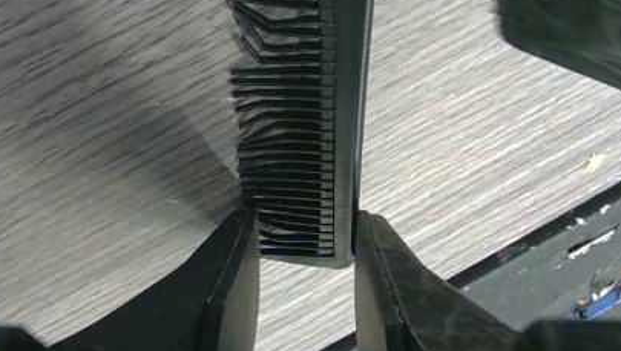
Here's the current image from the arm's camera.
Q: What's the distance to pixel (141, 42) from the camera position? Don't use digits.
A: Eleven centimetres.
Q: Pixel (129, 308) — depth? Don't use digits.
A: Nine centimetres.
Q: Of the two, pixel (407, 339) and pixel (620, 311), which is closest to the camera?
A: Pixel (407, 339).
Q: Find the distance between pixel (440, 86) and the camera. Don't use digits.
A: Fifteen centimetres.
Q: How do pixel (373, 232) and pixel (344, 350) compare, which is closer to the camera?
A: Pixel (373, 232).
